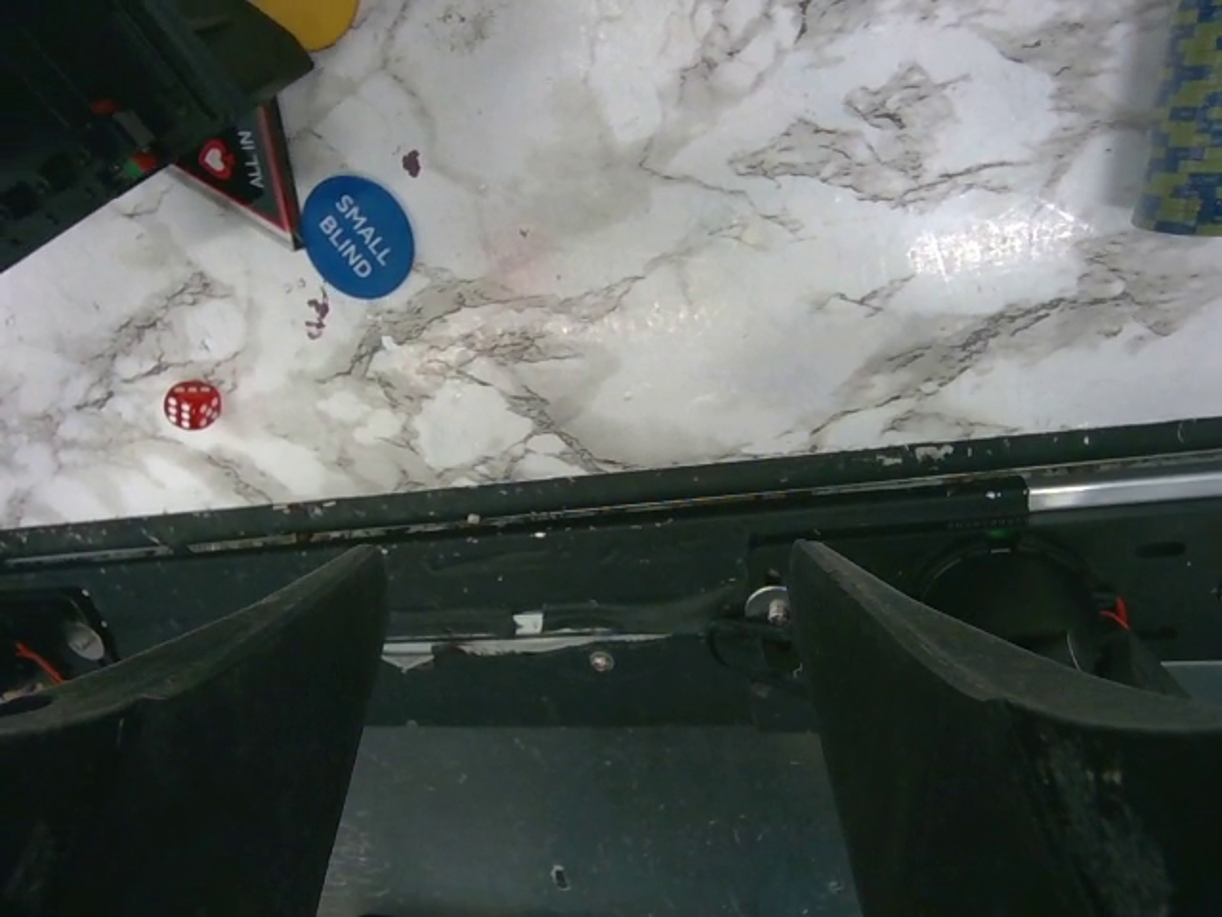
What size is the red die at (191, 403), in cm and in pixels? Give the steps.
Physical span ~ 2.3 cm
Endpoints: (191, 381), (191, 428)
Apparent span = 428 - 381 = 47 px
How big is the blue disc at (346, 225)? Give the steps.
Physical span ~ 4.9 cm
Endpoints: (312, 191), (401, 280)
Apparent span = sqrt((401 - 312)**2 + (280 - 191)**2) = 126 px
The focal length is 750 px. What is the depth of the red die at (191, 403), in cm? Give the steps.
Depth = focal length * physical span / apparent span = 750 * 2.3 / 47 = 36.7 cm
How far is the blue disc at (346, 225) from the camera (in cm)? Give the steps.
Depth = focal length * physical span / apparent span = 750 * 4.9 / 126 = 29.2 cm
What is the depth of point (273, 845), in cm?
9.8
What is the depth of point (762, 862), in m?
0.426
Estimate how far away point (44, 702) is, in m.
0.075
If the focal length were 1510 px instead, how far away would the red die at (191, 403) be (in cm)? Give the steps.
Depth = focal length * physical span / apparent span = 1510 * 2.3 / 47 = 73.9 cm
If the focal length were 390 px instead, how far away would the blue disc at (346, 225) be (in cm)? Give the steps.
Depth = focal length * physical span / apparent span = 390 * 4.9 / 126 = 15.2 cm
